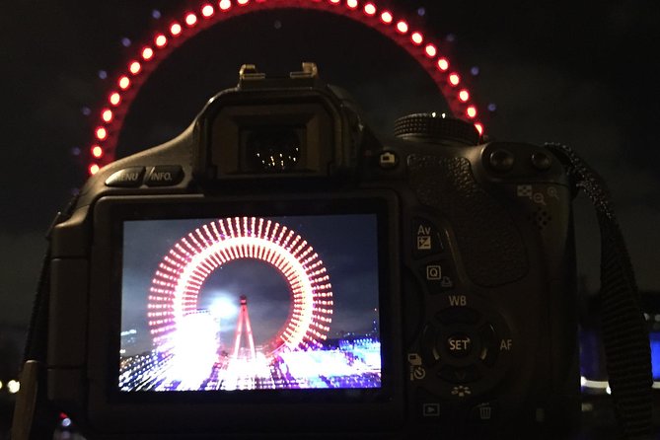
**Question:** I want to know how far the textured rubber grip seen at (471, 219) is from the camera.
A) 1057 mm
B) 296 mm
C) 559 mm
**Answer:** B)

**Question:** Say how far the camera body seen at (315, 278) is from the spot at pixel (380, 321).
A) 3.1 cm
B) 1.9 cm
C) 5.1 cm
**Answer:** B)

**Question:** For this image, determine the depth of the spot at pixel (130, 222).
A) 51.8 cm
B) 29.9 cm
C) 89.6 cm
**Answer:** B)

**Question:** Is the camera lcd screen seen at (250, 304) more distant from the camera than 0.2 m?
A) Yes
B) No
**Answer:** A)

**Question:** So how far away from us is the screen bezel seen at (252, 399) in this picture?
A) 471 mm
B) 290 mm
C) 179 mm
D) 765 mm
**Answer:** B)

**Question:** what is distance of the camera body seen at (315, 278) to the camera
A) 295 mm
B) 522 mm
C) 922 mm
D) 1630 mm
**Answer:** A)

